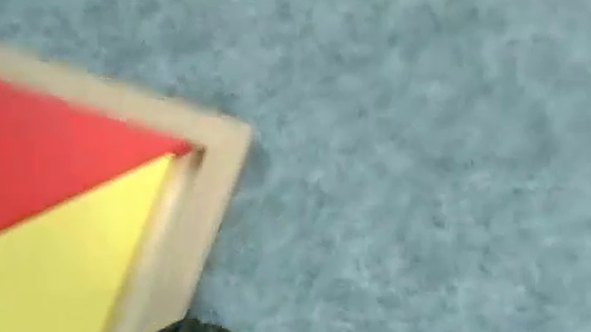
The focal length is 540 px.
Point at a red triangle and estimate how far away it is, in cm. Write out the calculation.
Location: (20, 151)
Edges: (3, 229), (47, 95)
Size in the image = √((47 - 3)² + (229 - 95)²) = 141 px
Physical size ≈ 4.1 cm
Depth = focal length × physical size / size in the image = 540 × 4.1 / 141 = 15.7 cm
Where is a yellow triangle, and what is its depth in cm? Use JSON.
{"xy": [38, 285], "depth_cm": 14.7}
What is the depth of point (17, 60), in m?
0.162
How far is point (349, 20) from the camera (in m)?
0.165
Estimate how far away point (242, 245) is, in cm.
15.4
